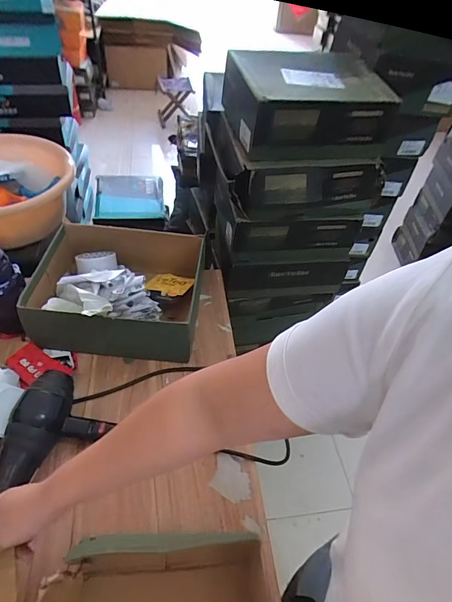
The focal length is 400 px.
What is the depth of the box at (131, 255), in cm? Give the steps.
Edge pixels: (19, 298), (197, 317)
Physical size ≈ 38.3 cm
Size in the image = sqrt((197 - 19)^2 + (317 - 298)^2) = 179 px
Distance from the camera = focal length * physical size / size in the image = 400 * 38.3 / 179 = 85.6 cm
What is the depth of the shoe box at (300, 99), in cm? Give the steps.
Edge pixels: (222, 105), (399, 105)
Physical size ≈ 40.5 cm
Size in the image = 399 - 222 = 177 px
Distance from the camera = focal length * physical size / size in the image = 400 * 40.5 / 177 = 91.5 cm
